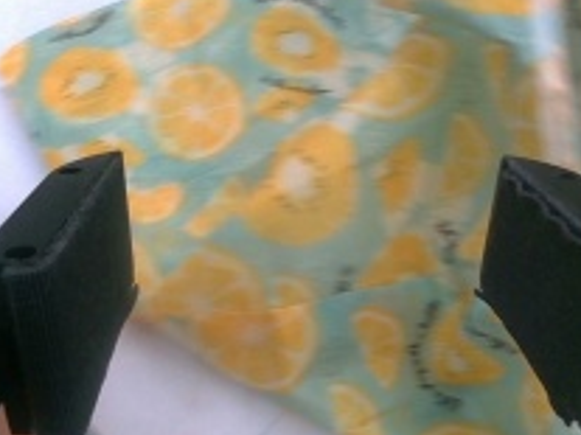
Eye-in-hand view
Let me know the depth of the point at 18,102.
28.9 cm

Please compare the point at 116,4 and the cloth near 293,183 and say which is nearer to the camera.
The cloth near 293,183

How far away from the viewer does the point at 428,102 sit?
29.9 cm

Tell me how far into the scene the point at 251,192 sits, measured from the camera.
27.1 cm

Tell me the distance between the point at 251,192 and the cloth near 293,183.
1.9 cm

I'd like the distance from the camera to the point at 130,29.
31.1 cm

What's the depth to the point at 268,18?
31.1 cm

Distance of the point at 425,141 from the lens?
29.2 cm

